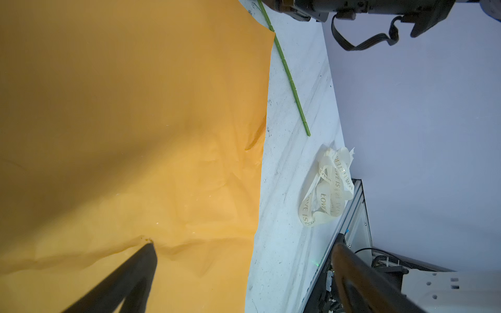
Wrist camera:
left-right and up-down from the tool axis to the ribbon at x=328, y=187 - Right: 16.6 centimeters, then down: 12.4 centimeters
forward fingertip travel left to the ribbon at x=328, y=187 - 22.2 centimeters
